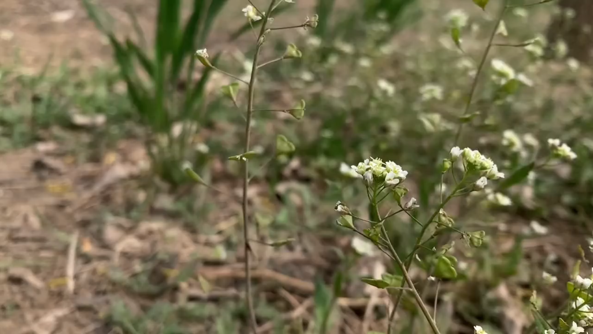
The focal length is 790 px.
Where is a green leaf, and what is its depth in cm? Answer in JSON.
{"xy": [516, 176], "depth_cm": 29.2}
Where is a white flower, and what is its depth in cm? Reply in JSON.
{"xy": [480, 163], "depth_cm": 21.6}
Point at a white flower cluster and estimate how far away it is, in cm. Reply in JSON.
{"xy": [380, 172], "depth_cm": 21.1}
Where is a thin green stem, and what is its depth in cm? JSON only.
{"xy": [290, 27], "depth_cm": 24.6}
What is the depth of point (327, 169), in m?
0.413
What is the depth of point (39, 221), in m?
0.363
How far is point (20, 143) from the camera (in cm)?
41.7
